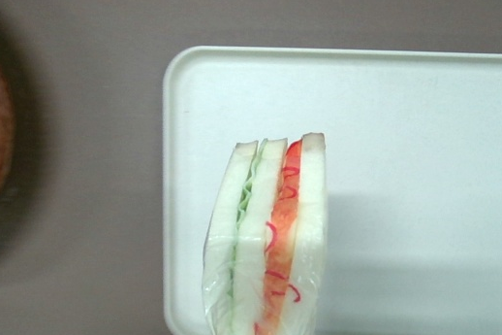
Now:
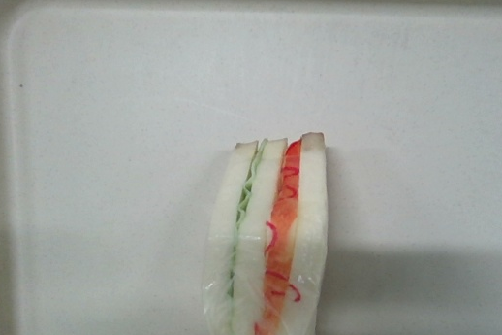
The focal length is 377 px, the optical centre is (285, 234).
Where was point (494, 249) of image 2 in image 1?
[495, 211]
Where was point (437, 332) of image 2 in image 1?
[460, 266]
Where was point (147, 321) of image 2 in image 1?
hidden
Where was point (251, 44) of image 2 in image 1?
[340, 84]
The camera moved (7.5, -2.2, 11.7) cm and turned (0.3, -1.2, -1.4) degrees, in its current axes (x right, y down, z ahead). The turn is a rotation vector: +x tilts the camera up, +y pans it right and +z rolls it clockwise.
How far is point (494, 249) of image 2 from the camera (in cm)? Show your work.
In image 1: (495, 211)
Lens distortion: small
With the camera's turn undone = (495, 211) rotated by (-0.3, 1.2, 1.4) degrees = (506, 218)
Shift in y = 218 - 249 = -31 px
Pixels from centre = 218 - 234 = -16 px
Depth = (focal length * move down - pixels from centre * move ahead) / shift = (377 * (-2.2) - (-16) * 11.7) / (-31) = (-829.4 - (-187.2)) / (-31) = -642.2 / (-31) = 20.7 cm
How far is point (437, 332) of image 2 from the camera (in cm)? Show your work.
In image 1: (460, 266)
Lens distortion: small
With the camera's turn undone = (460, 266) rotated by (-0.3, 1.2, 1.4) degrees = (469, 273)
Shift in y = 273 - 332 = -59 px
Pixels from centre = 273 - 234 = 39 px
Depth = (focal length * move down - pixels from centre * move ahead) / shift = (377 * (-2.2) - 39 * 11.7) / (-59) = (-829.4 - 456.3) / (-59) = -1285.7 / (-59) = 21.8 cm
